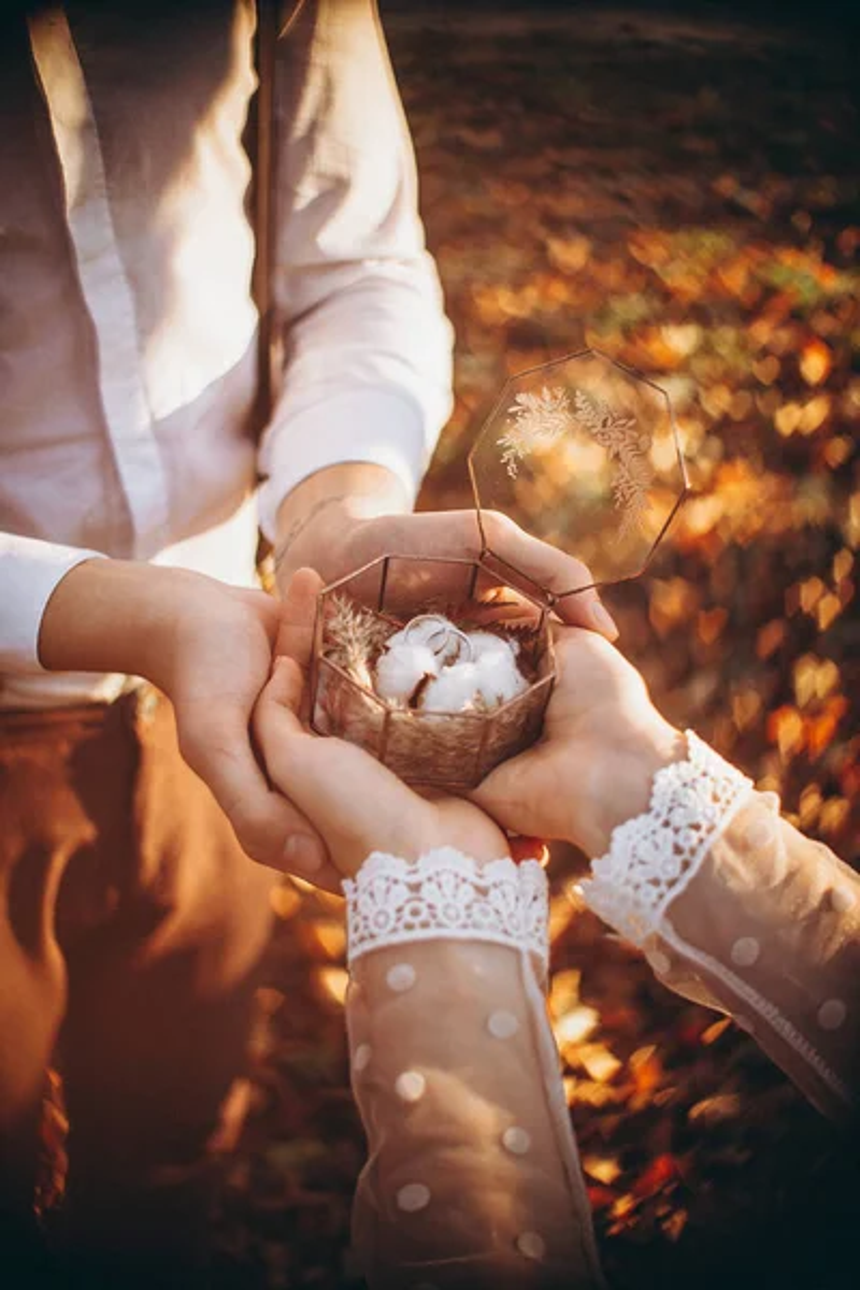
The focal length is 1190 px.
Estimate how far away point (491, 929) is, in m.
0.471
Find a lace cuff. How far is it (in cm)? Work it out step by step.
Position in the image: (665, 841)
Edge pixels: (609, 923), (721, 757)
Apparent size = √((721 − 609)² + (923 − 757)²) = 200 px
Actual size ≈ 8.1 cm
Distance = focal length × actual size ÷ apparent size = 1190 × 8.1 ÷ 200 = 48.2 cm
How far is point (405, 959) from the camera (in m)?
0.464
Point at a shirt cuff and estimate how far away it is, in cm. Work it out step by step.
Position in the image: (345, 443)
Edge pixels: (267, 469), (422, 418)
Apparent size = √((422 − 267)² + (469 − 418)²) = 163 px
Actual size ≈ 8.9 cm
Distance = focal length × actual size ÷ apparent size = 1190 × 8.9 ÷ 163 = 65.0 cm
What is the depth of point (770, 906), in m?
0.472
